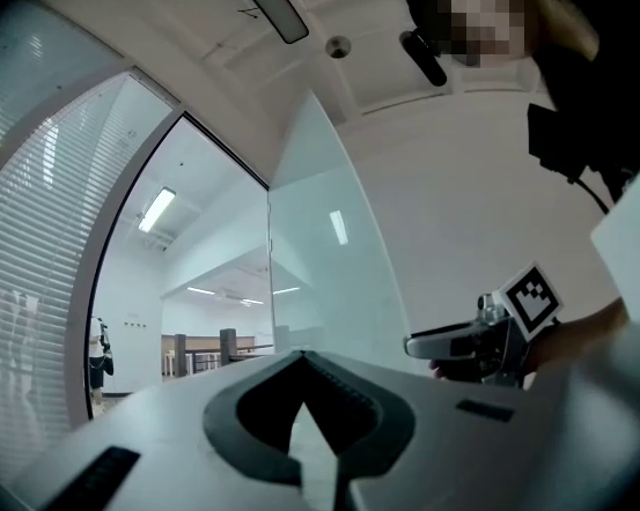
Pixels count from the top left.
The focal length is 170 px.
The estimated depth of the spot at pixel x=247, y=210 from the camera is 2.2 m.
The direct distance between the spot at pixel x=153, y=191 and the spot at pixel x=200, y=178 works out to 0.9 m.
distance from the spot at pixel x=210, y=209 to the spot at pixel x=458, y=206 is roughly 3.4 m
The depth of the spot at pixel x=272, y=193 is 1.4 m.
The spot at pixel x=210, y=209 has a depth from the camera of 2.7 m.
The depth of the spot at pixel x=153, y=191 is 2.1 m.
